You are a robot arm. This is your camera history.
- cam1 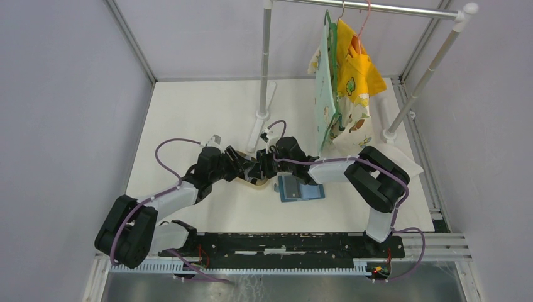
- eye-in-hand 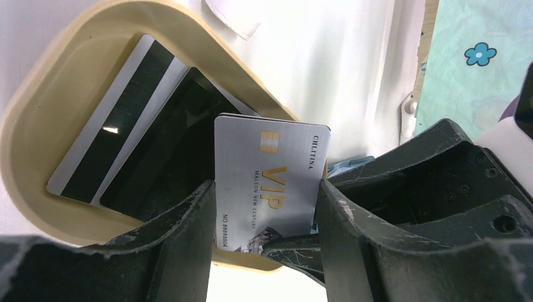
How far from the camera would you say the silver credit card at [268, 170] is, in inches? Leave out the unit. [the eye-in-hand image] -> 5.4
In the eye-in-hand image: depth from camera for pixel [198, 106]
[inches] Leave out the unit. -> 6.2
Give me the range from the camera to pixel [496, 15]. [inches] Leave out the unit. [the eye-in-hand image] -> 10.9
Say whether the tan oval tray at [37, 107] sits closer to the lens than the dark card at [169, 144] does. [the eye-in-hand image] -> yep
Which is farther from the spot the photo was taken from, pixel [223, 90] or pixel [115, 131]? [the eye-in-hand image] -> pixel [223, 90]
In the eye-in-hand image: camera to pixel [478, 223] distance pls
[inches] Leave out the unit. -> 4.6
